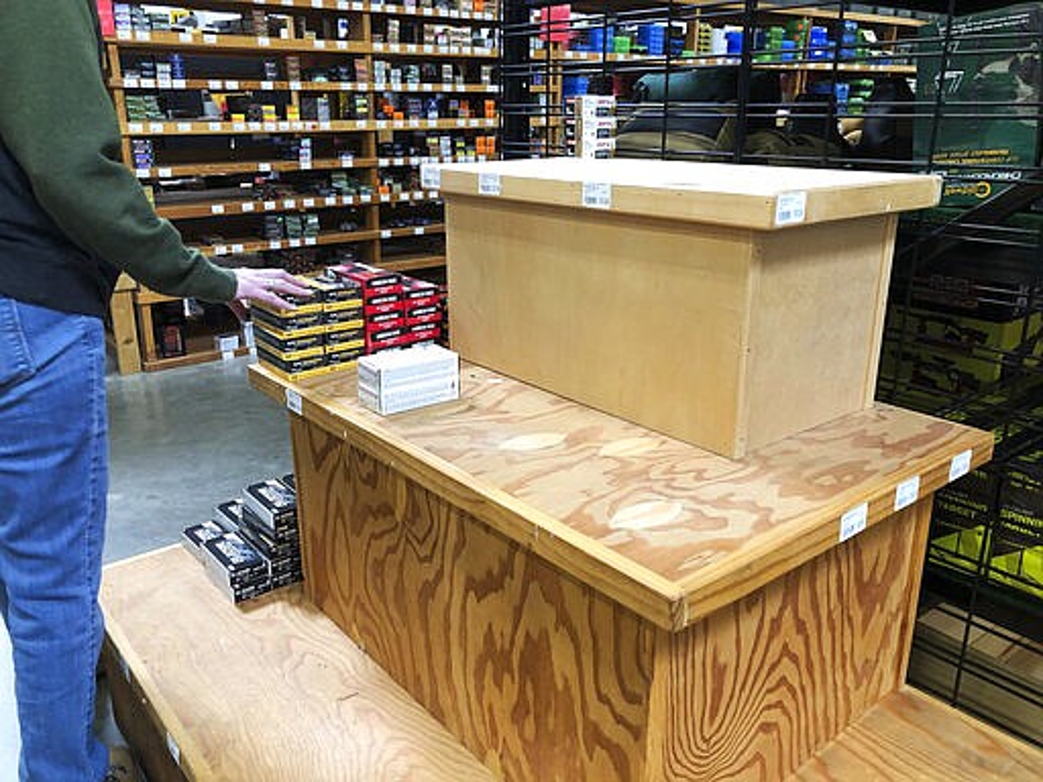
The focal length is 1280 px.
The z-distance from the camera to the empty wooden display crate is 6.0 feet.
The distance from the camera to the boxed product on shelf near (408, 379) is 6.7 feet.
The object referred to as the boxed product on shelf near (408, 379) is roughly 0.5 feet long.
